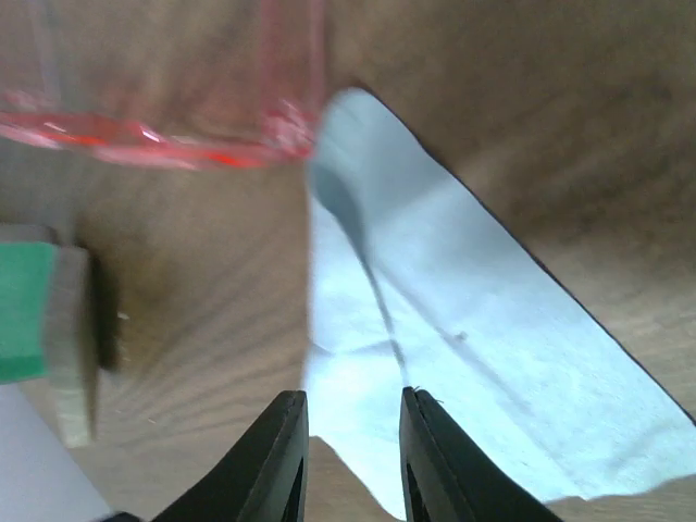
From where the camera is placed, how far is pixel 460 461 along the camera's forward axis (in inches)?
2.43

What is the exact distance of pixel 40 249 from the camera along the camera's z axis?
9.91 inches

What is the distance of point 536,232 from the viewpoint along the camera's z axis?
0.103m

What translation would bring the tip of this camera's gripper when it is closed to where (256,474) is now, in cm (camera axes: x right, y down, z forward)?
(-1.4, -0.4, -3.6)

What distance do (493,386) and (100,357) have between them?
1.082ft

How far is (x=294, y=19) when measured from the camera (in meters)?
0.114

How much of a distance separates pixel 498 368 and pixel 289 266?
0.081m

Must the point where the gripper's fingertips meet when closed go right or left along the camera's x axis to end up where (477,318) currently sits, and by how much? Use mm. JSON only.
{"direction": "right", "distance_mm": 37}

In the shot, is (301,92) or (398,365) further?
(398,365)

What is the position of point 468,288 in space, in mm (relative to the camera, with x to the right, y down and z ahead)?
(35, 8, 121)

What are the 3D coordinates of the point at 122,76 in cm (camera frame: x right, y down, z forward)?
(-8.9, -7.3, 16.6)

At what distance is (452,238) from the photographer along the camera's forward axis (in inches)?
4.57

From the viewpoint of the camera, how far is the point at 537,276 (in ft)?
0.352

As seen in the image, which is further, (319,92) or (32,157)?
(32,157)

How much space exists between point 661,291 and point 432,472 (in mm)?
67

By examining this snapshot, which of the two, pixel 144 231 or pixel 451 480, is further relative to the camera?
pixel 144 231

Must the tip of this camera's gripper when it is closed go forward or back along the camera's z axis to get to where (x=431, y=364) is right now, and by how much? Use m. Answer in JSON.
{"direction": "forward", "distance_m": 0.047}

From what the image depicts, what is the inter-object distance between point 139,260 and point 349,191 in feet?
0.502

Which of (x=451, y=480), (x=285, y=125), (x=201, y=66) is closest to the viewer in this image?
(x=451, y=480)

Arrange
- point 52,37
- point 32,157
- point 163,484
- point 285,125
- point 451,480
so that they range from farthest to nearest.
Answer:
point 163,484, point 32,157, point 52,37, point 285,125, point 451,480

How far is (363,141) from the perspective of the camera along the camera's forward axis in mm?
118

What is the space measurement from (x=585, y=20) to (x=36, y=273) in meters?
0.314

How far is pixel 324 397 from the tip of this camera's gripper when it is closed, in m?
0.095

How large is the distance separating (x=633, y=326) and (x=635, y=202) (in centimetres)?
3.1

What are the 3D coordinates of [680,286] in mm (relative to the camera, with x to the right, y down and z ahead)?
(72, 6, 90)

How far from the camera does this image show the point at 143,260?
22.7 centimetres

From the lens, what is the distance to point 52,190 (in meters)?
0.253
